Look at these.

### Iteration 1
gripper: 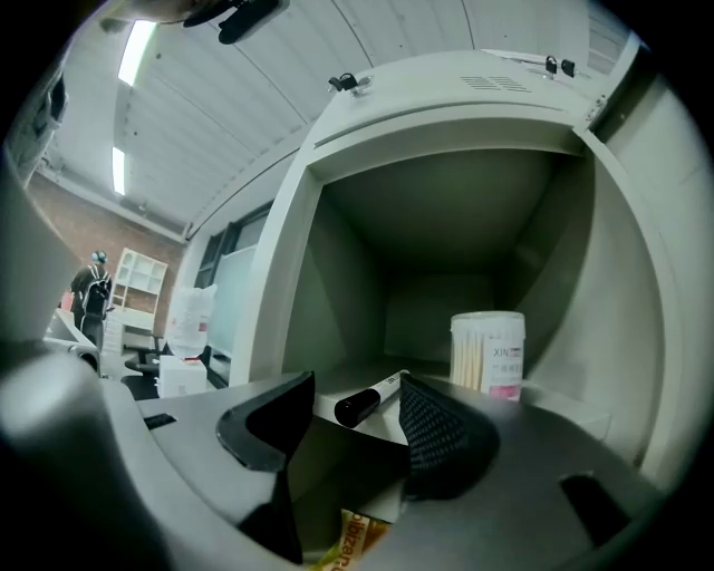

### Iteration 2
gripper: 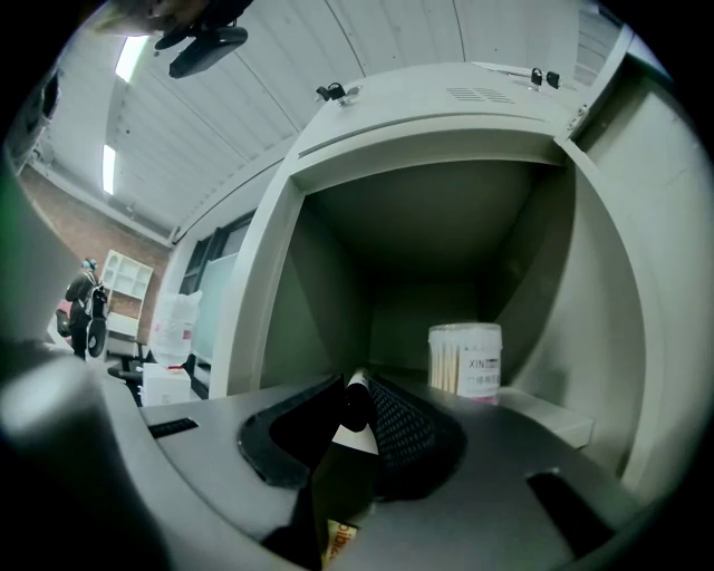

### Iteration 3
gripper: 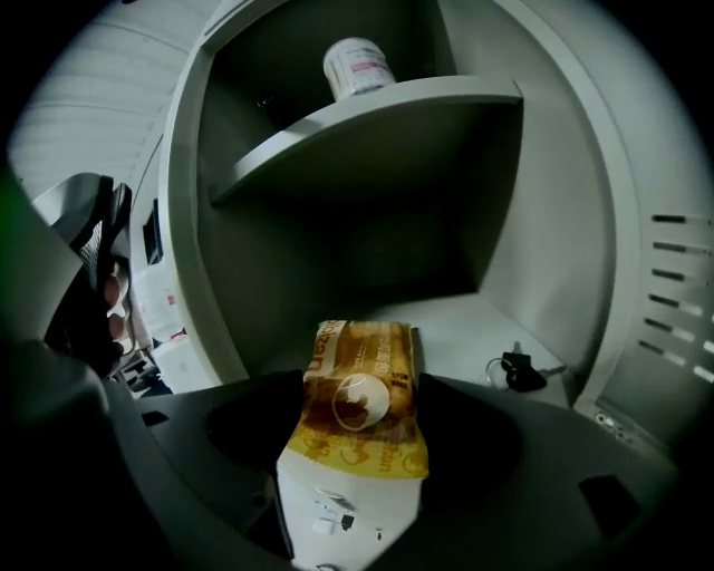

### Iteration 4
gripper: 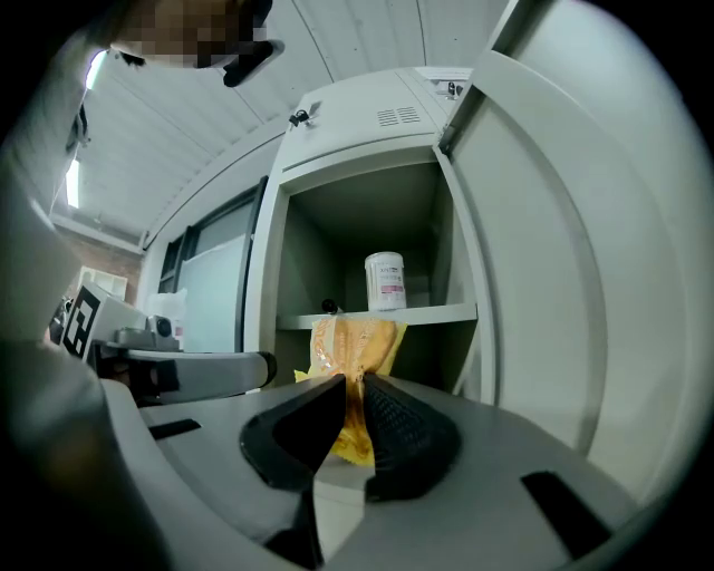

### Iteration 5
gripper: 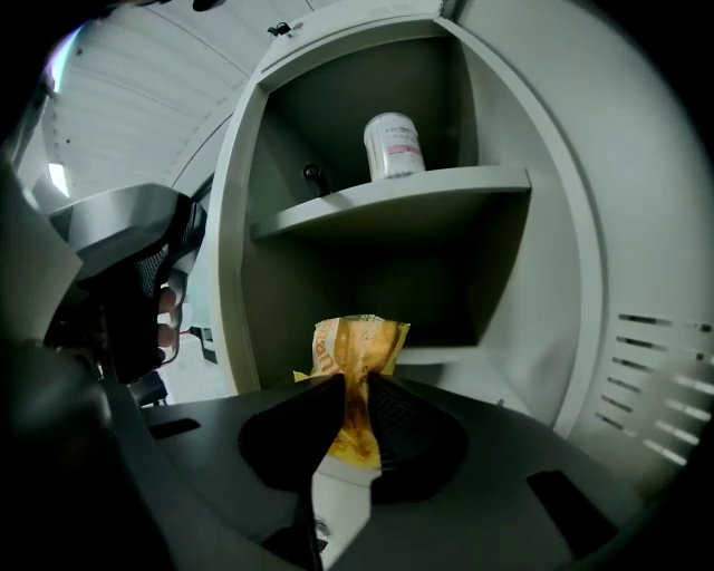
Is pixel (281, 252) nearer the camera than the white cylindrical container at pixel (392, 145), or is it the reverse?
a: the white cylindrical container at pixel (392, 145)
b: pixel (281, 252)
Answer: a: the white cylindrical container at pixel (392, 145)
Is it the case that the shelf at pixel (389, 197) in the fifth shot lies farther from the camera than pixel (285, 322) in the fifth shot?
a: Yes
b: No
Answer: b: No
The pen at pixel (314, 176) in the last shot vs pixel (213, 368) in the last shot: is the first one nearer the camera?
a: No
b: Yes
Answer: b: Yes
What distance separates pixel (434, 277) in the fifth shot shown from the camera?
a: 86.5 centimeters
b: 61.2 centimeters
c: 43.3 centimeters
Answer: c: 43.3 centimeters
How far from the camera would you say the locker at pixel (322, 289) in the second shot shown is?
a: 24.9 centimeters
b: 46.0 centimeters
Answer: a: 24.9 centimeters
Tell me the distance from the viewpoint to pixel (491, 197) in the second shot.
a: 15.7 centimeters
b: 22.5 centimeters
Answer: a: 15.7 centimeters
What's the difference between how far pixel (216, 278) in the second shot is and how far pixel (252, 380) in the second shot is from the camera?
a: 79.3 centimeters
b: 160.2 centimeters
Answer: b: 160.2 centimeters
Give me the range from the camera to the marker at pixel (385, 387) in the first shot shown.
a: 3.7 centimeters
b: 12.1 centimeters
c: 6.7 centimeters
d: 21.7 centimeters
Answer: b: 12.1 centimeters
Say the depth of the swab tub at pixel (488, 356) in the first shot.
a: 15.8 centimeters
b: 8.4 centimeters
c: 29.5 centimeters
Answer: b: 8.4 centimeters
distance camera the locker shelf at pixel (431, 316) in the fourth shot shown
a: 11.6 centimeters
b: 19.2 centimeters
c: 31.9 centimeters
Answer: b: 19.2 centimeters
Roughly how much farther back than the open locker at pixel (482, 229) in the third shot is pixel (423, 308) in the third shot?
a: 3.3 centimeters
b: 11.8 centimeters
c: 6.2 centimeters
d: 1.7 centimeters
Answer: c: 6.2 centimeters
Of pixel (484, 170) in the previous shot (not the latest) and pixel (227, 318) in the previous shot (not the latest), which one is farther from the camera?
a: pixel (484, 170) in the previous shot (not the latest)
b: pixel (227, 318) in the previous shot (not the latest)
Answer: b: pixel (227, 318) in the previous shot (not the latest)
